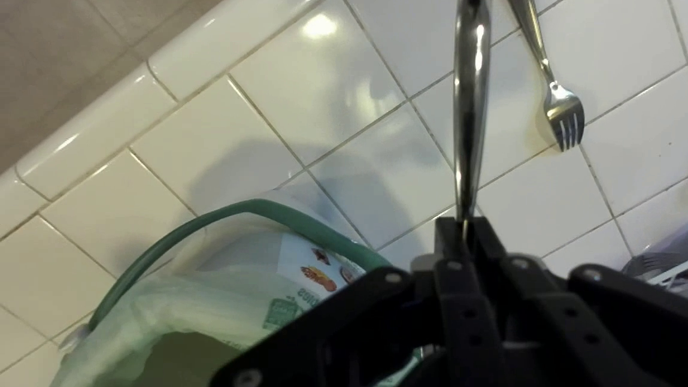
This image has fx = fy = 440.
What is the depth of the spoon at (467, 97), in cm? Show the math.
Physical size ≈ 1.2 cm
Opposite edges: (453, 97), (487, 99)
Size in pixels = √((487 - 453)² + (99 - 97)²) = 34 px
Distance from the camera = focal length × physical size / size in pixels = 440 × 1.2 / 34 = 15.5 cm
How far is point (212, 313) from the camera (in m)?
0.202
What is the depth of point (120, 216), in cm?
41.2
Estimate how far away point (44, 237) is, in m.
0.416
